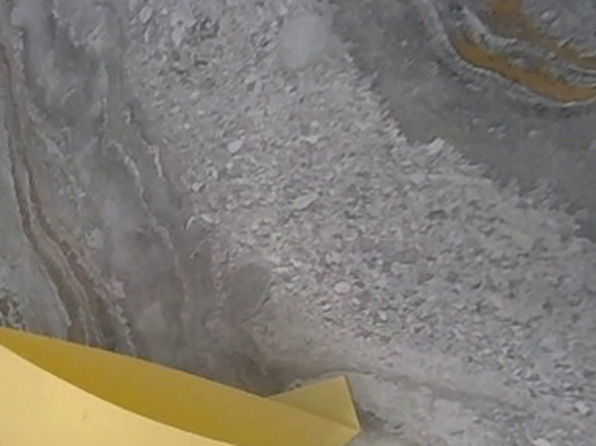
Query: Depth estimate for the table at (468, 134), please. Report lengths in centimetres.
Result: 14.8cm
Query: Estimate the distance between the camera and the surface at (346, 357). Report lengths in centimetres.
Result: 15.5cm
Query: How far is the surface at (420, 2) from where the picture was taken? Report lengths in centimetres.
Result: 15.5cm
